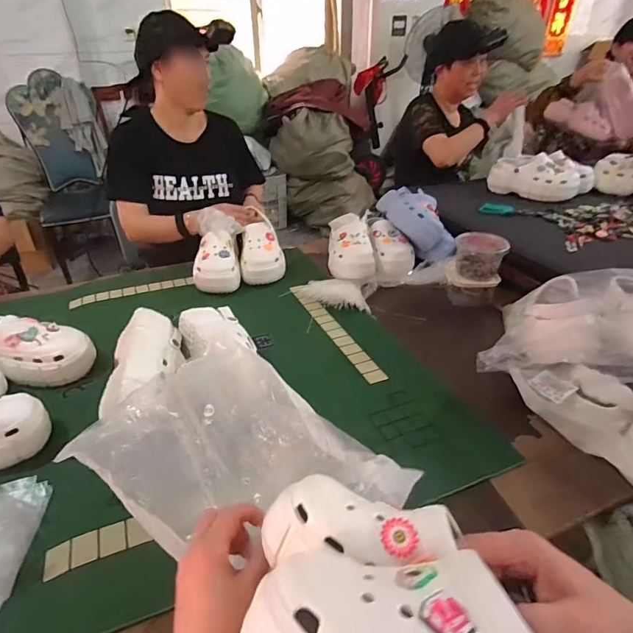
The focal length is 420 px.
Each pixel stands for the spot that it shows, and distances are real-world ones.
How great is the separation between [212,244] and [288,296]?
0.242m

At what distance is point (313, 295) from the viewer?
1034mm

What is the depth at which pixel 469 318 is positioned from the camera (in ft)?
3.389

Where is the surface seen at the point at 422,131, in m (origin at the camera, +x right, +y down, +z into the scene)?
(0.405, -0.713, 1.644)

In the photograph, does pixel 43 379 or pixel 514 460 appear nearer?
pixel 514 460

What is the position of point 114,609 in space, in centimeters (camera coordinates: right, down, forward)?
(-21.7, 31.5, 43.5)

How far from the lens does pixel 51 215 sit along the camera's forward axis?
7.870 feet

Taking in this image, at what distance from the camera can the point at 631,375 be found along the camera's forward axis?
0.620 metres

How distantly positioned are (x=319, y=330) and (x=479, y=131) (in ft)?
3.596

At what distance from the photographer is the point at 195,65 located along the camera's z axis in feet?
3.903

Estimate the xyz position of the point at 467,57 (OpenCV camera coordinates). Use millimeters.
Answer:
(568, -975, 1620)

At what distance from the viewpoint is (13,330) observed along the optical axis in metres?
0.733

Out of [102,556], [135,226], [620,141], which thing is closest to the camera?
[102,556]

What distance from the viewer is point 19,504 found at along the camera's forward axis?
1.701ft

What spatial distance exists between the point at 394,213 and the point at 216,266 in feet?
1.696

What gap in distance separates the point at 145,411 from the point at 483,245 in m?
0.866

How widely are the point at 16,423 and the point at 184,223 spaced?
0.722 meters

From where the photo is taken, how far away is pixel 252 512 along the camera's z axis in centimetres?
39.5

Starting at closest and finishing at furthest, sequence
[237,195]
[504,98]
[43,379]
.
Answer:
1. [43,379]
2. [237,195]
3. [504,98]

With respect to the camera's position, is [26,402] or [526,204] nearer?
[26,402]

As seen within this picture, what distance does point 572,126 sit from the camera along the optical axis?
2.202 meters

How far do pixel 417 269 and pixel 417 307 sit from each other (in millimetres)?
113

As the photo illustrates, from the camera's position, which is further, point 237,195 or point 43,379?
point 237,195
